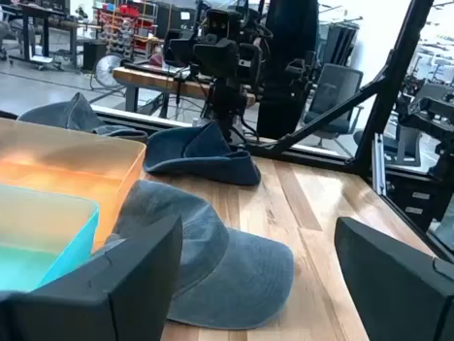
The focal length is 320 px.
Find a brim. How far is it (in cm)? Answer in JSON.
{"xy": [238, 297], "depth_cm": 30.0}
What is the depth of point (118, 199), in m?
0.37
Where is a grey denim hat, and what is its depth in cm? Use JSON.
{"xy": [236, 271], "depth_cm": 31.0}
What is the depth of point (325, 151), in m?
0.85
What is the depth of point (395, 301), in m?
0.07
